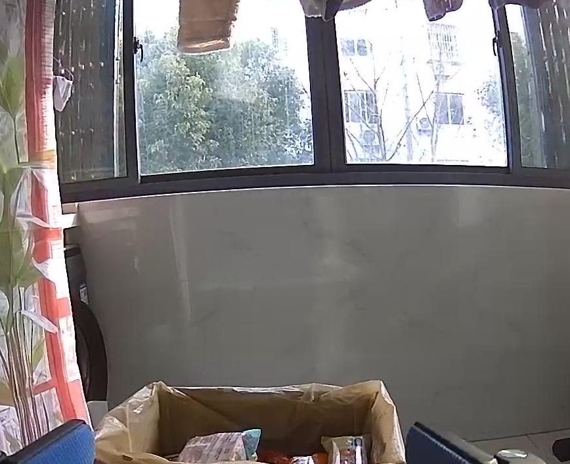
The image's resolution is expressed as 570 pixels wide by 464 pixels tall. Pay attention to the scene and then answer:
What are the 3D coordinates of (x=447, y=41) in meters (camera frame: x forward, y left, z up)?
(1.769, -0.643, 0.766)

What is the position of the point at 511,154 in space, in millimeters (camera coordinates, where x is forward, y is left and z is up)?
(1766, -882, 326)

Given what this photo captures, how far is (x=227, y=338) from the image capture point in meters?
1.679

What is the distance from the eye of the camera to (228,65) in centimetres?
177.9

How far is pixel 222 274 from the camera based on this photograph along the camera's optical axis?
5.476 feet

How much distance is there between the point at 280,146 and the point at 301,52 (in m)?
0.379

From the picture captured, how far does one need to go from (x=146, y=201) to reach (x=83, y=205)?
0.783 ft

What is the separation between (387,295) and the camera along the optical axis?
5.469 ft

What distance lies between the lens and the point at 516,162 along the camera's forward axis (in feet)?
5.788

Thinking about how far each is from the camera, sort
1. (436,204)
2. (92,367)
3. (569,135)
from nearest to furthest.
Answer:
(92,367), (436,204), (569,135)

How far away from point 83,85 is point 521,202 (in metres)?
1.738

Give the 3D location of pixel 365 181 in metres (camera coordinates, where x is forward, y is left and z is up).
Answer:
(1.758, -0.290, 0.187)

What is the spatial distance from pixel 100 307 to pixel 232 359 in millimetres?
517

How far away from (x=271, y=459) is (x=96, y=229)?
1360 mm

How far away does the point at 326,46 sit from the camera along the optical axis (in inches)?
69.63

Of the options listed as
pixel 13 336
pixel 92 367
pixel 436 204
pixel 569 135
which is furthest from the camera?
pixel 569 135

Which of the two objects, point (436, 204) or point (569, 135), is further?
point (569, 135)

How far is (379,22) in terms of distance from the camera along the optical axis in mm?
1765

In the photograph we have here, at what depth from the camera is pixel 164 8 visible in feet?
5.761

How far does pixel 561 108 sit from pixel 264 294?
1452 mm

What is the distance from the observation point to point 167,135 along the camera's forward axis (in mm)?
1792

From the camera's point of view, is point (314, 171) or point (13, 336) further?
point (314, 171)
